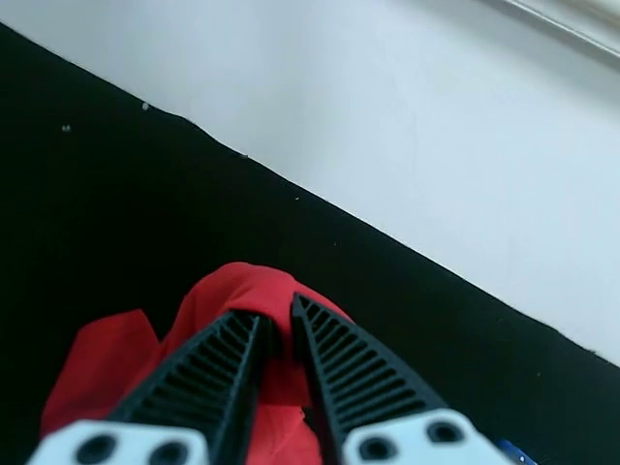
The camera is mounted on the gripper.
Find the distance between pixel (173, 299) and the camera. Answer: 35.7 centimeters.
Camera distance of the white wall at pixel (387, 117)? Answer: 38.5 centimeters.
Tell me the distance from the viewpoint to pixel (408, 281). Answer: 41.8 centimeters.
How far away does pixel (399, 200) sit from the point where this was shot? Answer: 41.2 centimeters.
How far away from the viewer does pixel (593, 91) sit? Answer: 34.5 centimeters.
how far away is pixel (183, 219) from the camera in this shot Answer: 38.6 centimeters.
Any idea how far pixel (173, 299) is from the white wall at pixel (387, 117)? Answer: 23.8 centimeters.
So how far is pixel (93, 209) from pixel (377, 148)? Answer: 25.2 centimeters.
